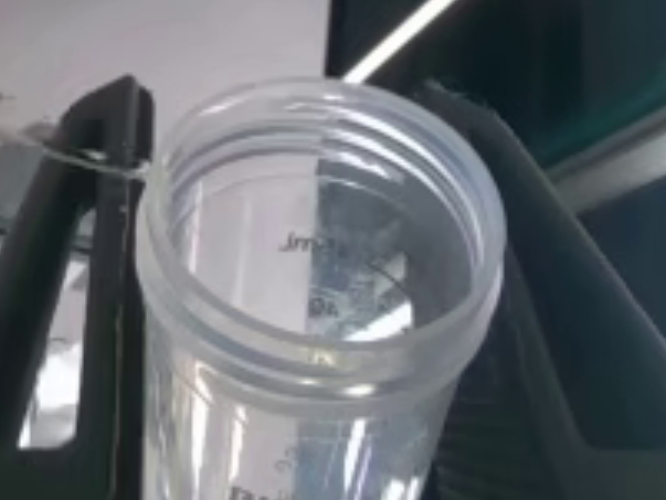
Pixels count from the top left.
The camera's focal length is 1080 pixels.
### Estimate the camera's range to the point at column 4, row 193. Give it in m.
1.889

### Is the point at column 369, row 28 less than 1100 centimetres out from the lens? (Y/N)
Y

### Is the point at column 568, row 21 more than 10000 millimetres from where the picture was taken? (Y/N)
N

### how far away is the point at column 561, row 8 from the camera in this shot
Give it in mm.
4564

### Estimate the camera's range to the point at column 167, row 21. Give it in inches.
141.7

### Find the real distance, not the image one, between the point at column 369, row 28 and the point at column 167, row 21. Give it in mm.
1737

